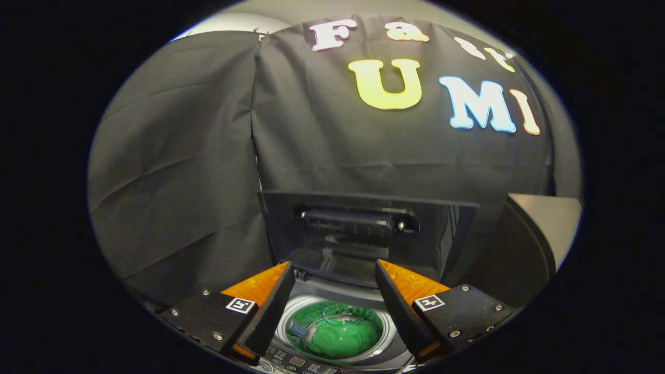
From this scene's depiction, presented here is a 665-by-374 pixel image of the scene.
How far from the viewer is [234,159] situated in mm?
615

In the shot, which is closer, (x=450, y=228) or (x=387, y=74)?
(x=450, y=228)

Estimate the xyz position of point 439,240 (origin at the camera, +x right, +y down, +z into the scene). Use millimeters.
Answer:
(150, 78, 207)

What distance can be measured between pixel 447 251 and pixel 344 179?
57.0 cm

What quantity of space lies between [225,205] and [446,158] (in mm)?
950

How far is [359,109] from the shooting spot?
63.9 centimetres

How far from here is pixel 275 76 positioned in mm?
585

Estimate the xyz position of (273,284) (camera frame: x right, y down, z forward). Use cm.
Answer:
(-4.6, 7.5, 10.0)

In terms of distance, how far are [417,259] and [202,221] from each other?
705 mm

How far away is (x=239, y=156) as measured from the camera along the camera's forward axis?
63.4 cm

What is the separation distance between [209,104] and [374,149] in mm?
763

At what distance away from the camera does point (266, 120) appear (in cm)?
66.0

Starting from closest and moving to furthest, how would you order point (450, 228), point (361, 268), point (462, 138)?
point (450, 228), point (361, 268), point (462, 138)

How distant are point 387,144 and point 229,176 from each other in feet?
2.223

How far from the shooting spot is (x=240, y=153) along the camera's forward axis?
640 mm

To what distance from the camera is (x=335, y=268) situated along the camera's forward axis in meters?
0.301

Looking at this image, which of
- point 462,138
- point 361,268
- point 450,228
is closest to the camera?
point 450,228

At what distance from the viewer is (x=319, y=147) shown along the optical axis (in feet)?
2.319

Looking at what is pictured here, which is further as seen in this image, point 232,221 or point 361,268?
point 232,221

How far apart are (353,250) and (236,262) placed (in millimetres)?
632

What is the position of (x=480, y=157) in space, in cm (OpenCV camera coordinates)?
(62.9, -18.5, 53.1)

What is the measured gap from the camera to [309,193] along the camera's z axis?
0.259 meters

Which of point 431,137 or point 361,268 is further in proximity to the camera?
point 431,137
